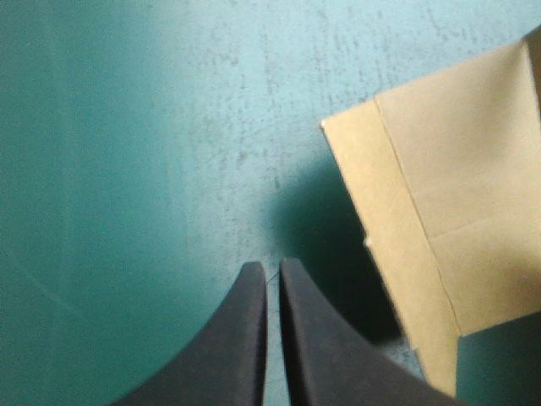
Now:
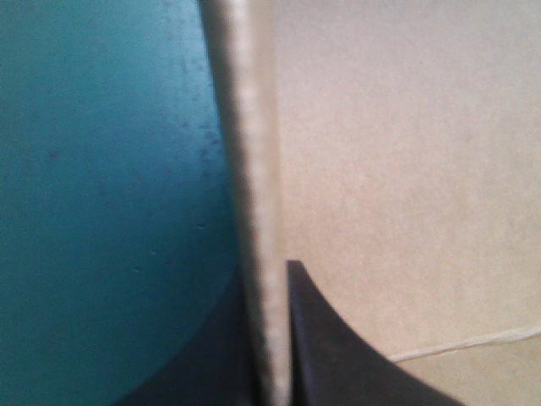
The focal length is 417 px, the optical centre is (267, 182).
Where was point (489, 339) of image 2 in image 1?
out of view
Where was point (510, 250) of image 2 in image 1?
out of view
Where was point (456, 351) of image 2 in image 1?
out of view
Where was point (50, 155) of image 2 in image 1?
[242, 156]
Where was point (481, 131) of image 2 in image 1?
out of view
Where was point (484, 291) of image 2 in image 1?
out of view
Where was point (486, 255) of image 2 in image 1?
out of view
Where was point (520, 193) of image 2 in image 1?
out of view
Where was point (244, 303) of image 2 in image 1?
on the gripper
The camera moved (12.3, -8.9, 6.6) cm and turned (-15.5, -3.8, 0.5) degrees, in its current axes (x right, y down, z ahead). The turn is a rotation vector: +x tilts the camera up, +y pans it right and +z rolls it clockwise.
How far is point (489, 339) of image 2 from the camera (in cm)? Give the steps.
Same point in image 1: out of view, so can't triangulate
Estimated depth ≈ 25.7 cm
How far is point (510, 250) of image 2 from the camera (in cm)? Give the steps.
Same point in image 1: out of view, so can't triangulate
Estimated depth ≈ 25.6 cm
